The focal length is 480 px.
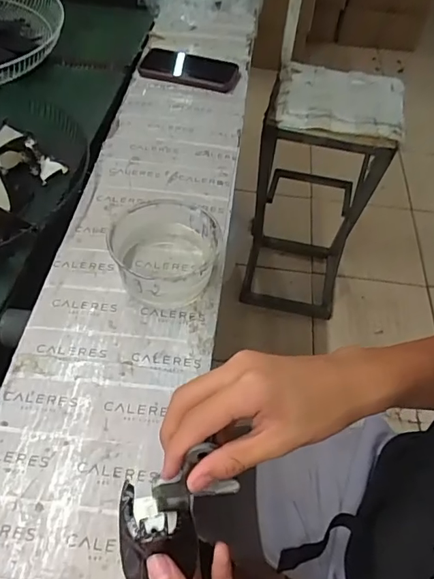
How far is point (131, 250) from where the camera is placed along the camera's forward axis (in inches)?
21.82

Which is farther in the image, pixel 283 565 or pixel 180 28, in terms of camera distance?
pixel 180 28

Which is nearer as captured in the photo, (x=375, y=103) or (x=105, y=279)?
(x=105, y=279)

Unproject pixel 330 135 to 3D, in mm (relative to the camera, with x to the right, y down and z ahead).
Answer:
(251, -341, 1073)

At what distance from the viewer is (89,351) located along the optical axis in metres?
0.486

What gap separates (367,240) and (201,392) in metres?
1.522

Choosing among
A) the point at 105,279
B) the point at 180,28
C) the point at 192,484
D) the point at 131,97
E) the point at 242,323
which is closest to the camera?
the point at 192,484

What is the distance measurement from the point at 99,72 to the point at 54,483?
79.8 centimetres

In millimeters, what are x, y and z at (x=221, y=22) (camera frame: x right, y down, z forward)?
(8, -535, 969)

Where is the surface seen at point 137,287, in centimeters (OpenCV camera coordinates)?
(-8.3, -0.2, 50.6)

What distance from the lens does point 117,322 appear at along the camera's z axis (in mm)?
508

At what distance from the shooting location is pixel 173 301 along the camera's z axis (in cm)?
51.9

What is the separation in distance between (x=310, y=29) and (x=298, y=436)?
8.949 ft

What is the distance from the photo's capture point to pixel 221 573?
0.317 meters

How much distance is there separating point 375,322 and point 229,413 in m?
1.342

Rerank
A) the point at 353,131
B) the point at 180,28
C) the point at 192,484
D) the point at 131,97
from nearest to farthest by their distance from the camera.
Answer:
1. the point at 192,484
2. the point at 131,97
3. the point at 180,28
4. the point at 353,131

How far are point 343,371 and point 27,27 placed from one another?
3.227 ft

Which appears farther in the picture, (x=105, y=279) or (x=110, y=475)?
(x=105, y=279)

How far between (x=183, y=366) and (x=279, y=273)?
47.09 inches

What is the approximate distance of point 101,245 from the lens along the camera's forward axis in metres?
0.569

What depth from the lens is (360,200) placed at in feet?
4.341

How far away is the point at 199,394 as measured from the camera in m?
0.320

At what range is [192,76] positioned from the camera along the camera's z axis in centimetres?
79.6
